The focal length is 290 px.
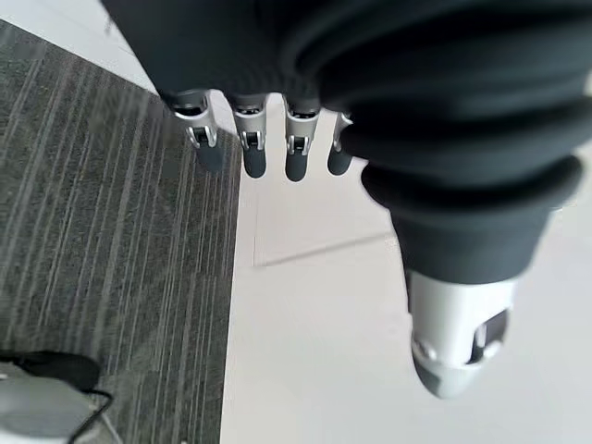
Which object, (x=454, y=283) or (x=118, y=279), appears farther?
(x=118, y=279)

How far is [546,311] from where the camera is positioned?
26.6cm

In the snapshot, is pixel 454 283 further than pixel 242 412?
No

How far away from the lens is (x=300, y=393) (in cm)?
47.2

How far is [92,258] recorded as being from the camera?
1.758 ft

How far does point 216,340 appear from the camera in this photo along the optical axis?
25.80 inches

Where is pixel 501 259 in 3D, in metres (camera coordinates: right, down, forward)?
(0.038, 0.004, 0.055)

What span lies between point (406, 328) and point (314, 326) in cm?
16.7

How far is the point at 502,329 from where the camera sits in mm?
67

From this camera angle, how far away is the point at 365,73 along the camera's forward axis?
0.163 ft

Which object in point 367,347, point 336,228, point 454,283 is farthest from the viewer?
point 336,228

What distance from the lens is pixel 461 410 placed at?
30.0 centimetres

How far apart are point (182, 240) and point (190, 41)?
0.65 metres

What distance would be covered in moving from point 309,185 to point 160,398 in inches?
20.04

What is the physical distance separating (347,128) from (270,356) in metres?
0.55

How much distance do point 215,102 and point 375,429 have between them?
768 mm

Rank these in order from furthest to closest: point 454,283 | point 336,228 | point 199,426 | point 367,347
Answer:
point 199,426 → point 336,228 → point 367,347 → point 454,283

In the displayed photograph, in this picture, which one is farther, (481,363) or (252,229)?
(252,229)

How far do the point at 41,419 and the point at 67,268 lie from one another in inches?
11.84

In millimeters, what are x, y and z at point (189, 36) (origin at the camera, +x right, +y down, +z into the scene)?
(-24, -43, 61)

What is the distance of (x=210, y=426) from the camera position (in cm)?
60.3

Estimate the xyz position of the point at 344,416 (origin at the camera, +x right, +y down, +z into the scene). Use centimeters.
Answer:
(5.9, 25.2, 40.2)

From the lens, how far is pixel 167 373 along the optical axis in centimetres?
57.4
